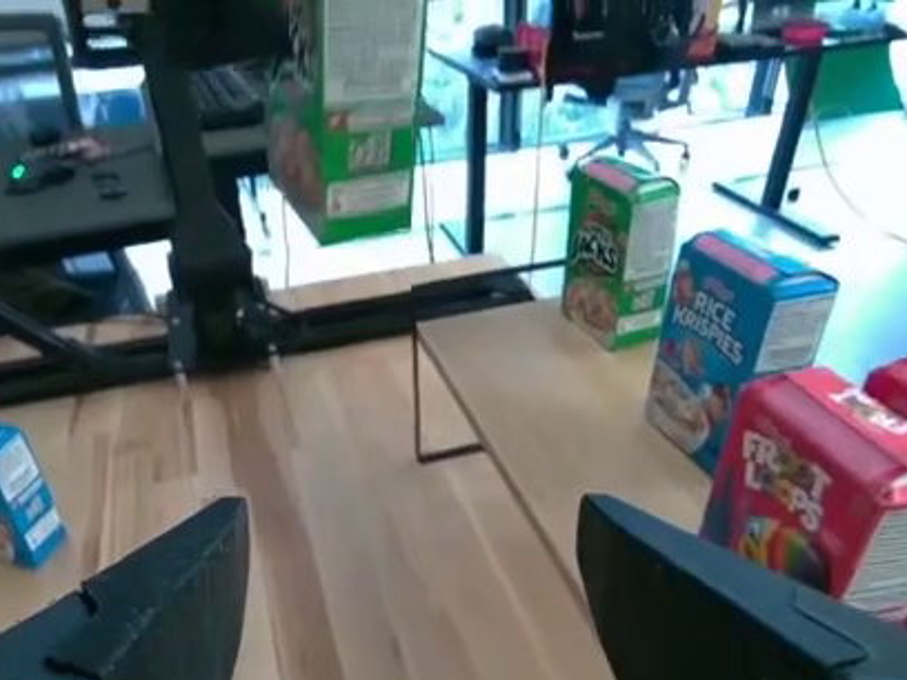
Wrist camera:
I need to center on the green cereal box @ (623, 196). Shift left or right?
Right, no doubt.
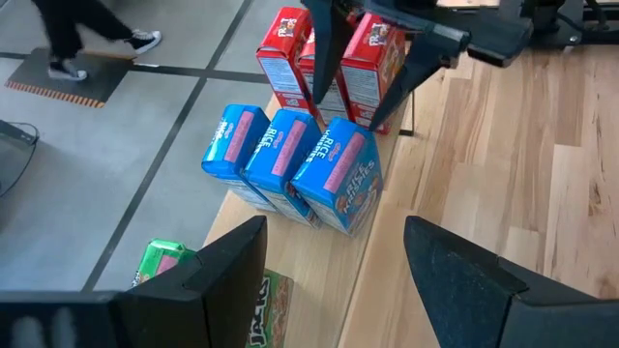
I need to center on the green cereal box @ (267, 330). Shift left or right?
Left, no doubt.
